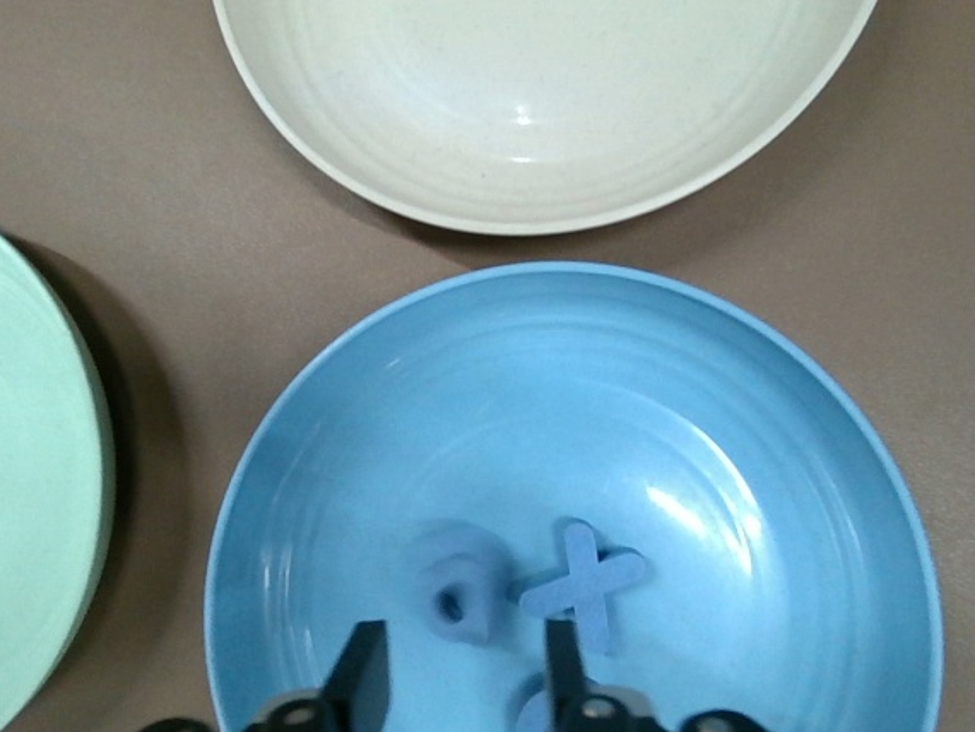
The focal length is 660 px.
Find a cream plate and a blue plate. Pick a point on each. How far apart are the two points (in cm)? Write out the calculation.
Cream plate: pixel (483, 115), depth ≈ 20.4 cm
Blue plate: pixel (517, 402), depth ≈ 19.6 cm
Gap across the image ≈ 9.0 cm
Depth gap = 20.4 - 19.6 = 0.8 cm
Distance = √(gap across the image² + depth gap²) = √(9.0² + 0.8²) = 9.0 cm
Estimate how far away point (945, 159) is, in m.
0.190
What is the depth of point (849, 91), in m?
0.194
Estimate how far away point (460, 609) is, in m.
0.199
